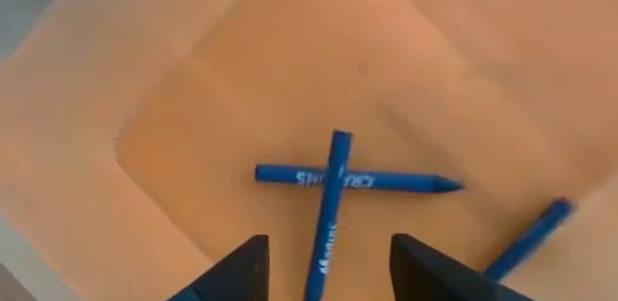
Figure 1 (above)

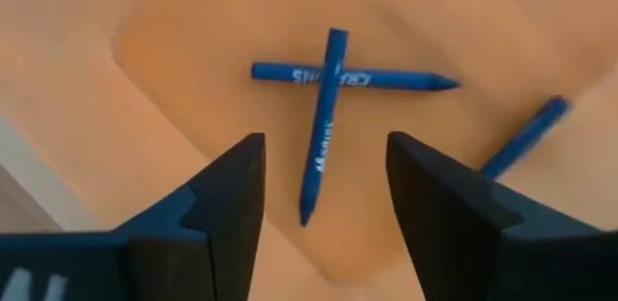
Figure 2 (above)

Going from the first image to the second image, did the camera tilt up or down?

Down

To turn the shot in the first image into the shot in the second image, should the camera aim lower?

Yes

